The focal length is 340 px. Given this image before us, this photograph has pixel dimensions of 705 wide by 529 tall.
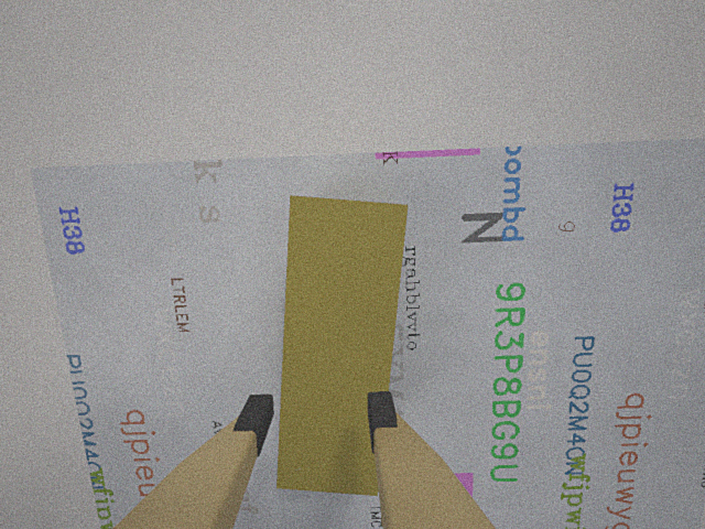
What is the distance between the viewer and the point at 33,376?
22.9 cm

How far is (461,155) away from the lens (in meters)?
0.20

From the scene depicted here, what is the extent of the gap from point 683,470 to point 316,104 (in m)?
0.35

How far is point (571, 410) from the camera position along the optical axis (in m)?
0.23

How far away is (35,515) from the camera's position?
0.25 meters

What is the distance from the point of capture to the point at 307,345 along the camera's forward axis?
16.1cm

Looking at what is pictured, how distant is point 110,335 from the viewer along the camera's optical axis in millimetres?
222

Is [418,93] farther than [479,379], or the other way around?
[479,379]

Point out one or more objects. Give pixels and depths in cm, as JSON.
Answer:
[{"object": "block", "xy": [336, 338], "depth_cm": 16.0}]

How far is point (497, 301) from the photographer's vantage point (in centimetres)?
21.6

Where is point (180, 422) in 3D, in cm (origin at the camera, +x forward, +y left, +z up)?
(23.2, 11.8, -10.8)

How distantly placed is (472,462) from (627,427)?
107mm

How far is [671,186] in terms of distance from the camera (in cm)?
20.3

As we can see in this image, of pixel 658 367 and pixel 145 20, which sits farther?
pixel 658 367

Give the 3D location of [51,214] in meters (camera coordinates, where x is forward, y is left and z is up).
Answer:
(0.209, 0.186, 0.031)

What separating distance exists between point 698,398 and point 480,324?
157 millimetres
